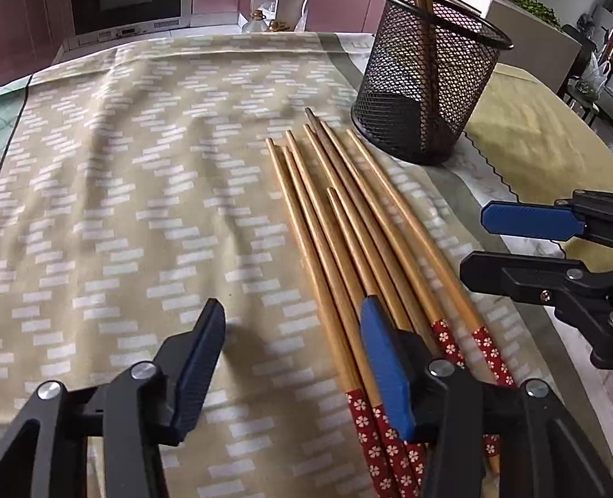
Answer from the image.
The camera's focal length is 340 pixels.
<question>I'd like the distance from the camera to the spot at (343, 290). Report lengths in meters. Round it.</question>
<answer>0.15 m</answer>
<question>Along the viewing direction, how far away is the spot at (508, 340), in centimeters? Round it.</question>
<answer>15 cm</answer>
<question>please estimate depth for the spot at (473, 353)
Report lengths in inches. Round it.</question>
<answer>6 in</answer>
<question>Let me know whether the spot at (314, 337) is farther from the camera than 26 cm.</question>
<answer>no</answer>
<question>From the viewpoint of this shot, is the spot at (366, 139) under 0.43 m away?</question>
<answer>yes</answer>
